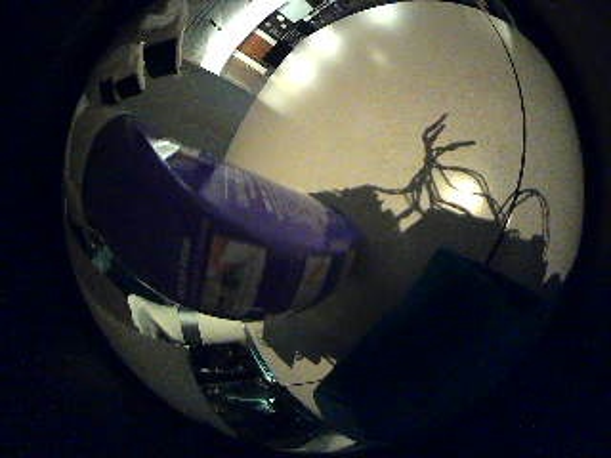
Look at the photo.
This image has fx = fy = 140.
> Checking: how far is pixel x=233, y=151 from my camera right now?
Close to 50 cm.
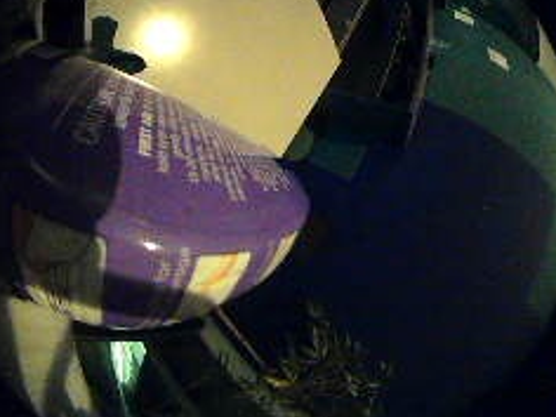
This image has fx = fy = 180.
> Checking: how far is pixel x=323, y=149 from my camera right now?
Close to 162 cm.
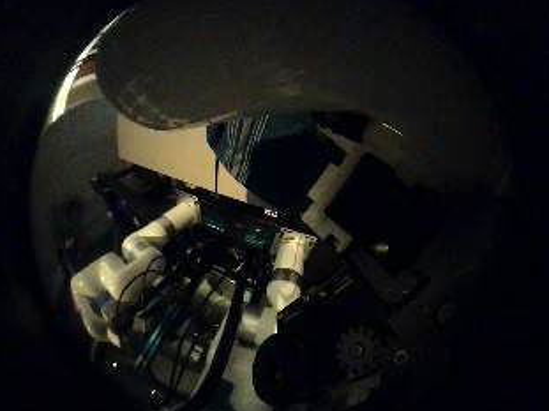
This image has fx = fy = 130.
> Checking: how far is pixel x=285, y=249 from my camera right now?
Close to 44 cm.
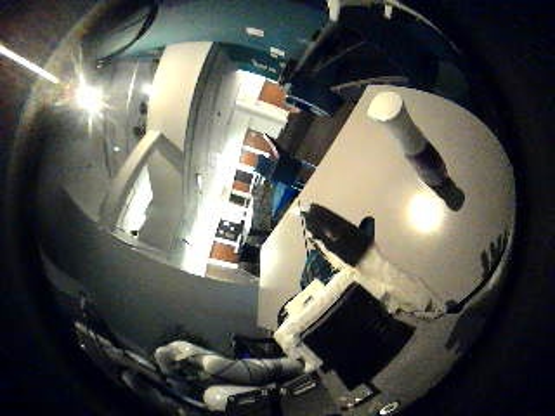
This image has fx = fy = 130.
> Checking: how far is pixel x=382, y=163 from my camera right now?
Close to 35 cm.
